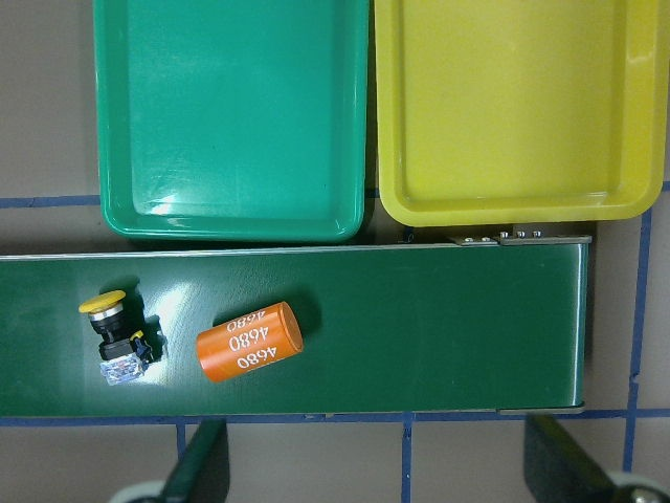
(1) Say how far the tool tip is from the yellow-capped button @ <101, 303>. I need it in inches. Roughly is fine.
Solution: 13 inches
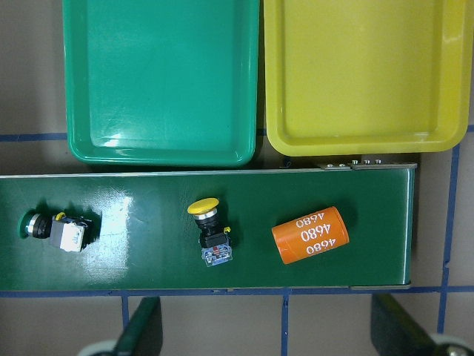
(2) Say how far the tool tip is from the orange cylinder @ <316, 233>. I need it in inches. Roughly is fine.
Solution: 10 inches
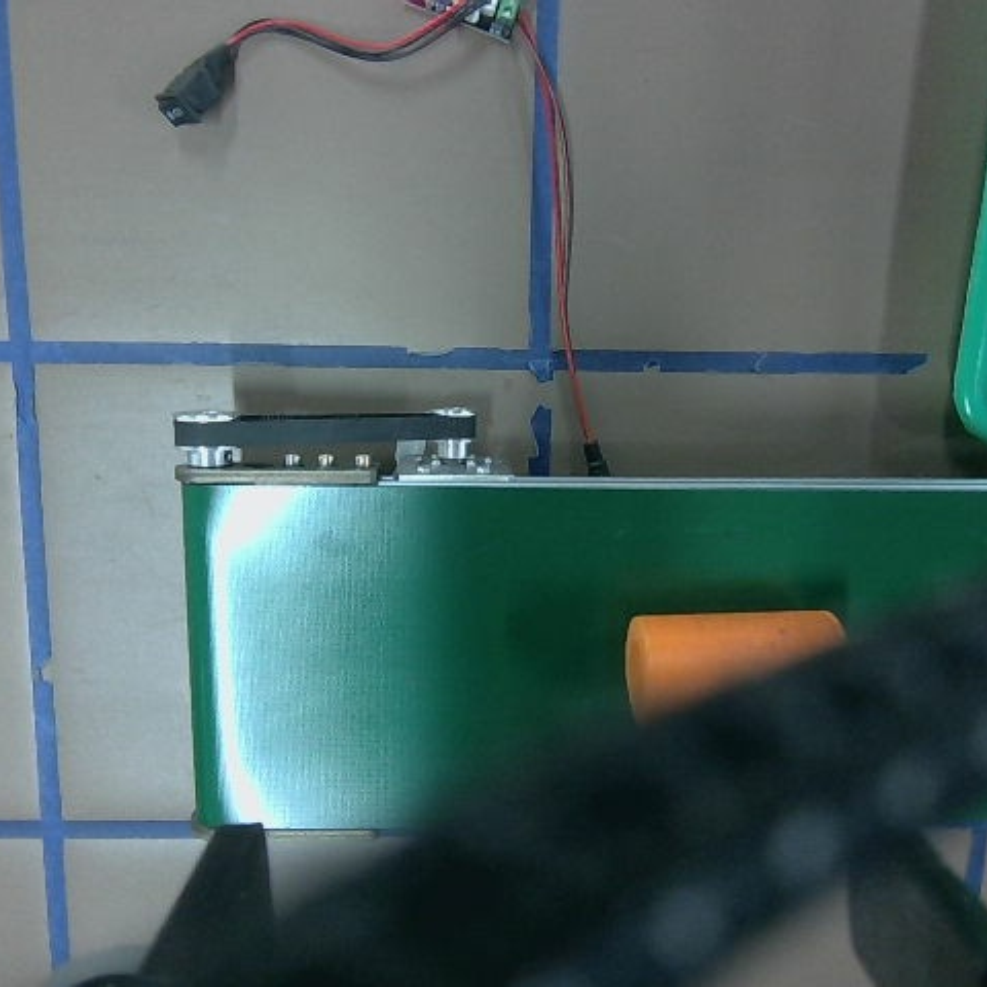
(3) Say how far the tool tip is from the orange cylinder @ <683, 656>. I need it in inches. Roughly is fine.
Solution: 9 inches
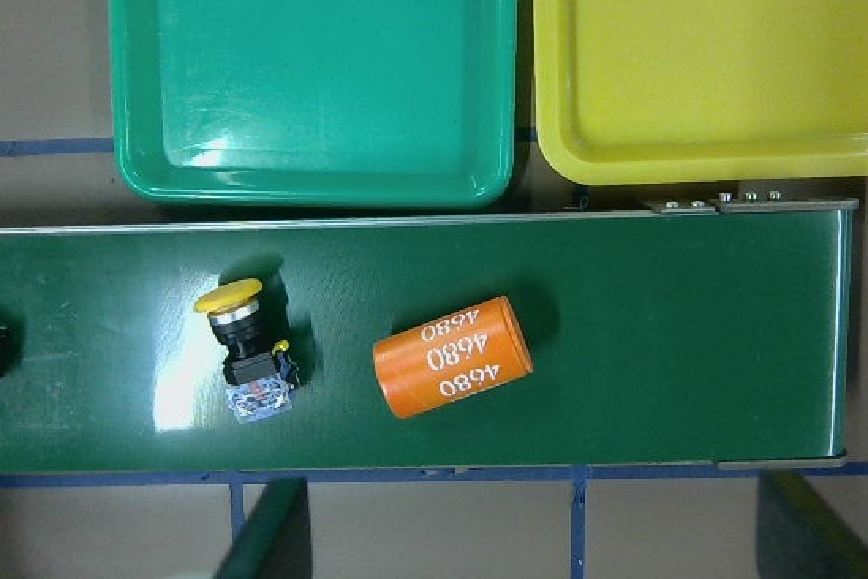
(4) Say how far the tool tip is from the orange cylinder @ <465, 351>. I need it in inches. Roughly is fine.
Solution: 10 inches
